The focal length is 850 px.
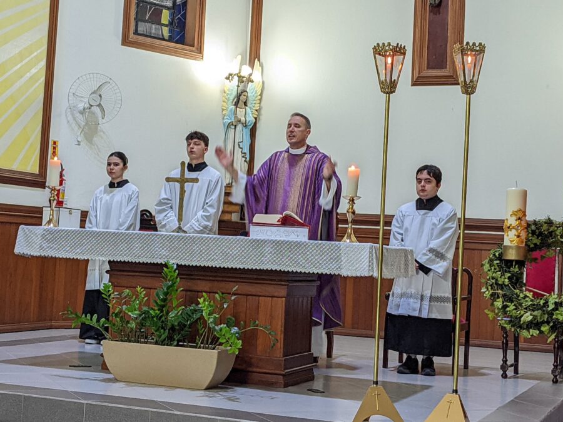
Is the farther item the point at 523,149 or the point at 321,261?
the point at 523,149

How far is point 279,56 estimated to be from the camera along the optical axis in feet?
34.1

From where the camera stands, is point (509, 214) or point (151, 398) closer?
point (509, 214)

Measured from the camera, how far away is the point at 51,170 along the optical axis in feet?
18.5

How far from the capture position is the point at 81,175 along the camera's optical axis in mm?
8706

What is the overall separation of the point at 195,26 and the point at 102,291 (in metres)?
5.19

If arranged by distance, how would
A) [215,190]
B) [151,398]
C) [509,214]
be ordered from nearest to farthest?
1. [509,214]
2. [151,398]
3. [215,190]

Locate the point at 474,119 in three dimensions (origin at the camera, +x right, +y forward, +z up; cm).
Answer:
(217, 963, 103)

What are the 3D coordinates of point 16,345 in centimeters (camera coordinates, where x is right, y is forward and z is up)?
(-218, 693, -111)

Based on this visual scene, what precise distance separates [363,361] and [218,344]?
2238 millimetres

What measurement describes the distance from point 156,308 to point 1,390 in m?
1.04

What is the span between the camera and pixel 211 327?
511 cm

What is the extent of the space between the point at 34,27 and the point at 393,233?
4160mm

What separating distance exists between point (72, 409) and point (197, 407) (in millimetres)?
652

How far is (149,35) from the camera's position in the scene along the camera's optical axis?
31.4ft

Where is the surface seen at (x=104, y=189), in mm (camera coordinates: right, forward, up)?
(-1611, 7700, 200)

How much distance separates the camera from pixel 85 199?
8723 millimetres

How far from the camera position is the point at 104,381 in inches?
206

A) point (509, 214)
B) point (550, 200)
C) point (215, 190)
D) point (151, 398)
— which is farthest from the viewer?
point (550, 200)

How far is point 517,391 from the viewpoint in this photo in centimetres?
591

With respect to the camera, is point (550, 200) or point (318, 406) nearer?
point (318, 406)

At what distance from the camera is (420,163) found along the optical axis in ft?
31.9

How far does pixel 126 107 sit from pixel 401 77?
3209 millimetres
